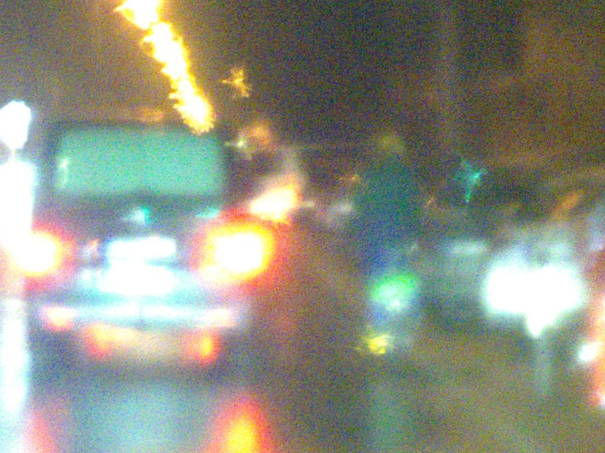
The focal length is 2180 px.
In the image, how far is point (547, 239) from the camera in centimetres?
1380

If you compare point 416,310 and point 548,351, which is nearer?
point 548,351

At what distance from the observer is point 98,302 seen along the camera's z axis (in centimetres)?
1642

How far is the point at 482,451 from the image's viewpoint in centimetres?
1091

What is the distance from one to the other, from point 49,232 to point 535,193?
3.71 m

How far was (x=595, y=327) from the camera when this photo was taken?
43.2ft

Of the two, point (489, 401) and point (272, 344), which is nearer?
point (489, 401)

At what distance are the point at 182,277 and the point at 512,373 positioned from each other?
137 inches

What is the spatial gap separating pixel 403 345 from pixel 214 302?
1482 mm

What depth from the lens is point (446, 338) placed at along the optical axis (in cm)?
1682

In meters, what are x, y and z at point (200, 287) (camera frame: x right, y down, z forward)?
(-0.78, 0.46, 16.48)

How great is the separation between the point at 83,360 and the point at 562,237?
375 centimetres

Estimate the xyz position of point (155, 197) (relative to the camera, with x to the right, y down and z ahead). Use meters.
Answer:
(-1.11, -0.22, 16.49)

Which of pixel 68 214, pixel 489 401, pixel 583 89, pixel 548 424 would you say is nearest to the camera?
pixel 548 424

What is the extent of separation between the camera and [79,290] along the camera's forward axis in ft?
54.0

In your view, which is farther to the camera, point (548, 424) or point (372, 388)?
point (372, 388)

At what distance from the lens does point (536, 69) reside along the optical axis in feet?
191

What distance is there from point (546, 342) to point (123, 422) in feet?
13.1

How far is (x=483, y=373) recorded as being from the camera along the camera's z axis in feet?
48.0

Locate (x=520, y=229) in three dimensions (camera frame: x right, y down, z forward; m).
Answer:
(1.66, 0.03, 16.79)

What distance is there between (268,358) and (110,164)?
74.9 inches

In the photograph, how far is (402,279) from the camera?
16518mm

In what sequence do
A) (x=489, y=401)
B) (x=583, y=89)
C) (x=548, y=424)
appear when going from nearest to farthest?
1. (x=548, y=424)
2. (x=489, y=401)
3. (x=583, y=89)
